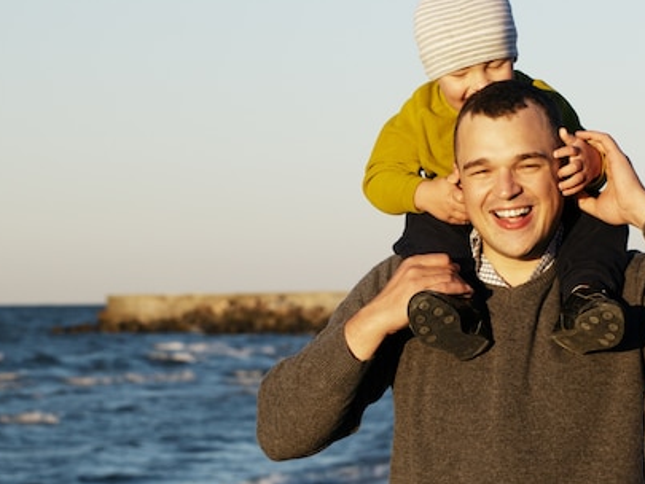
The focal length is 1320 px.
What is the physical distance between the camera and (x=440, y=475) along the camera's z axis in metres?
2.60

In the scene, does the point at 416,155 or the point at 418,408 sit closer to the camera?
the point at 418,408

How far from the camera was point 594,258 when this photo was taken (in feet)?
8.93

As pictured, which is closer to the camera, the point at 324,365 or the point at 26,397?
the point at 324,365

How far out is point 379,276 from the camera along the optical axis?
2.93m

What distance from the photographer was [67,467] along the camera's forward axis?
724 inches

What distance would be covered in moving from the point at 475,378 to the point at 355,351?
0.25m

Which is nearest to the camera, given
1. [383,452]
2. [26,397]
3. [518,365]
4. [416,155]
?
[518,365]

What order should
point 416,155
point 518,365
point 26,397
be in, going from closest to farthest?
point 518,365 < point 416,155 < point 26,397

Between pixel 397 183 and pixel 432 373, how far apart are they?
58 cm

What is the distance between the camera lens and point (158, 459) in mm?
19141

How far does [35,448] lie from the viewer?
2107cm

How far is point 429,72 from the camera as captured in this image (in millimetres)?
3123

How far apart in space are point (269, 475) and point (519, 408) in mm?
14192

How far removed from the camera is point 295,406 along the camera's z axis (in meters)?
2.71

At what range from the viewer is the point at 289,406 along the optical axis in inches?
107

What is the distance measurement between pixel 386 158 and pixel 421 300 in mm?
749

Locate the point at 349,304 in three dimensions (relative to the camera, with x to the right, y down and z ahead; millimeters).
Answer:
(59, 137, 2876)

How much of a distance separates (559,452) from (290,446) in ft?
1.85

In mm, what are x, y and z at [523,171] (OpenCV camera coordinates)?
(403, -142, 2646)

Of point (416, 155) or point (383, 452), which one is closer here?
point (416, 155)

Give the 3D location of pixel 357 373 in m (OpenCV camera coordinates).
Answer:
(0.07, 0.27, 2.66)

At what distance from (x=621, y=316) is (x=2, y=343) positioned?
61981mm
